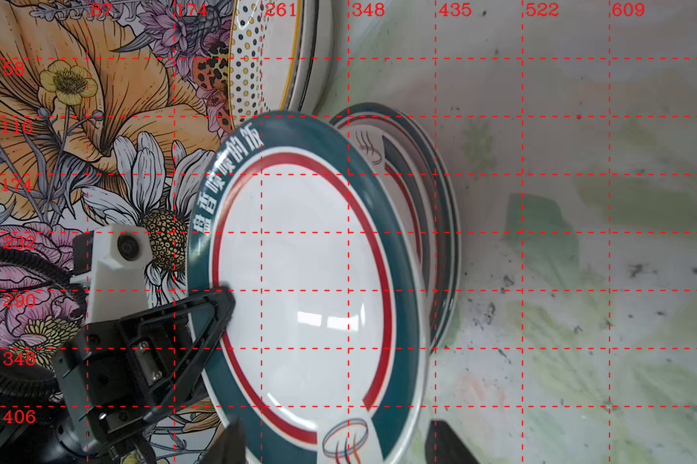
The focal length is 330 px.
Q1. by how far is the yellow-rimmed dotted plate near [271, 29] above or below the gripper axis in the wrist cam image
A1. Up by 5.2 inches.

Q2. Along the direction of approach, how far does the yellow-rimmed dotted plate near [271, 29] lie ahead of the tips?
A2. 15.1 inches.

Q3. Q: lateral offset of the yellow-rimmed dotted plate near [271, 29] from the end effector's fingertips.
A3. Left by 2.7 inches.

